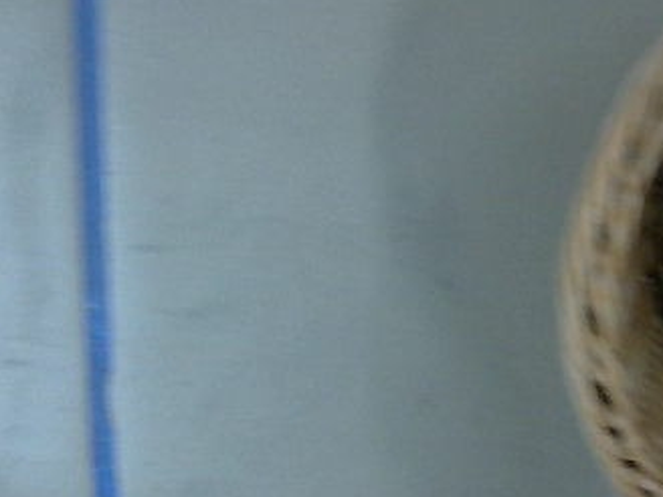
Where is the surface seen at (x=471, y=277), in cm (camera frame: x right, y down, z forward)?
(5.1, 1.1, 34.3)

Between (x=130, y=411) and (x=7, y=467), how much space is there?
57 mm

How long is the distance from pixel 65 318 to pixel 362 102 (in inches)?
5.47

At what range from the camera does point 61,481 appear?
0.39 metres

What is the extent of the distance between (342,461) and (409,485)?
2.8 centimetres

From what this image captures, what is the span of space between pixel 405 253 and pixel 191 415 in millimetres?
106

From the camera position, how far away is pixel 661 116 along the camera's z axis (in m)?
0.25

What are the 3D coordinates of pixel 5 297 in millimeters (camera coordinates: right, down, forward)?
(-121, 18, 364)

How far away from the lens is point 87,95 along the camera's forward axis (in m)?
0.34

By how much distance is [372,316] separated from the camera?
351mm

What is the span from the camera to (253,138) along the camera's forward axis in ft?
1.10

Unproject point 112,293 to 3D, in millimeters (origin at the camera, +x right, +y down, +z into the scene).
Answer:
(-81, 17, 359)

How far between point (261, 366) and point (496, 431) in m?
0.09

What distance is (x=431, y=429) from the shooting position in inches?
14.28

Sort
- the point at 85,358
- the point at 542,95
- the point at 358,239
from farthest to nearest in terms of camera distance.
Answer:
the point at 85,358 → the point at 358,239 → the point at 542,95

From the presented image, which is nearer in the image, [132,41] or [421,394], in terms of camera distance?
[132,41]

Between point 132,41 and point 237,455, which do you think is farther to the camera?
point 237,455

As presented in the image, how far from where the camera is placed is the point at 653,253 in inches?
12.94

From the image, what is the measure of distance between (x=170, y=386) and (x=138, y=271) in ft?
0.15

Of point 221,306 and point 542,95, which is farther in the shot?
point 221,306

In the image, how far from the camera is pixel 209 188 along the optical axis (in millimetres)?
343

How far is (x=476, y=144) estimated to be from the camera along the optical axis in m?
0.33

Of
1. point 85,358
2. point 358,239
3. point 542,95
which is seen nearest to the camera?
point 542,95
